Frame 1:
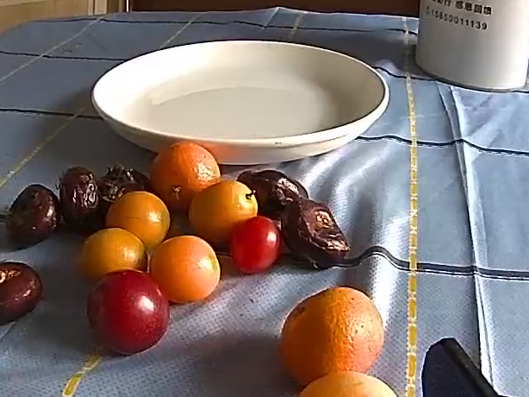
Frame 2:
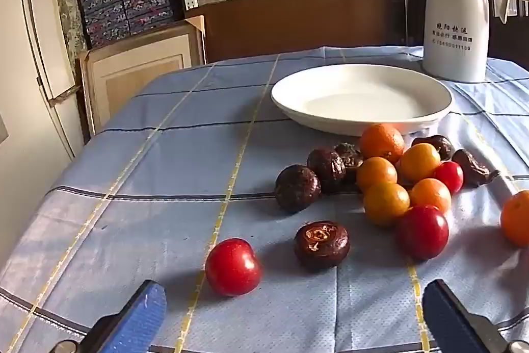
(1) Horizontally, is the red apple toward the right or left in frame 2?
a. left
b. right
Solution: b
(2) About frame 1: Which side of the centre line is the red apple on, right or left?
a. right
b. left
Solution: b
